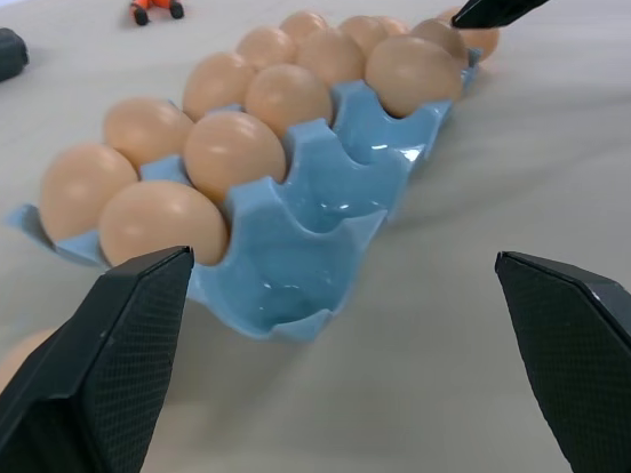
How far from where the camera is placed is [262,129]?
184 millimetres

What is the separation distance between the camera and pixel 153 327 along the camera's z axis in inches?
3.05

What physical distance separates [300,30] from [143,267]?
9.24 inches

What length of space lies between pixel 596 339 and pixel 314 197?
0.454 ft

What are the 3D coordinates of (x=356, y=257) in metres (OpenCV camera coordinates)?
(0.013, 0.007, 0.151)

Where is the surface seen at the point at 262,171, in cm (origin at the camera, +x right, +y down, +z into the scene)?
(-2.1, -2.6, 18.0)

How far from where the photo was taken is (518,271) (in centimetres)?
9.5

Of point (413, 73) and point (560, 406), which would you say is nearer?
point (560, 406)

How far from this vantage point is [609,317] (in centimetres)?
6.6

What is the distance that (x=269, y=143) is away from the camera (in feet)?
0.60

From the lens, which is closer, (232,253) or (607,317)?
(607,317)

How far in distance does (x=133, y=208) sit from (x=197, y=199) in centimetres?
2.1

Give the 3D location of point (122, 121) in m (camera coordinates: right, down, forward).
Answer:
(-0.083, -0.050, 0.193)

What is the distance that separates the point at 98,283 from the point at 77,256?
3.97 inches

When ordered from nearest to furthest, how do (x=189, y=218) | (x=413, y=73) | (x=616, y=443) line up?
(x=616, y=443) → (x=189, y=218) → (x=413, y=73)

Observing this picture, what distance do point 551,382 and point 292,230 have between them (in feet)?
0.34

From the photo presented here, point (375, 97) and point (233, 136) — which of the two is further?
point (375, 97)

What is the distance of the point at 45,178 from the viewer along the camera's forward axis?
0.17 m

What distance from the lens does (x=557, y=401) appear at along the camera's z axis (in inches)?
3.07

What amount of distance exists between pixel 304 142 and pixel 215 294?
3.15 inches

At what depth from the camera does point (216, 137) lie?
0.578ft

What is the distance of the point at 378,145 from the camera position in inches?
8.93

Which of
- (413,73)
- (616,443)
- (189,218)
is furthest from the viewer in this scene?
(413,73)
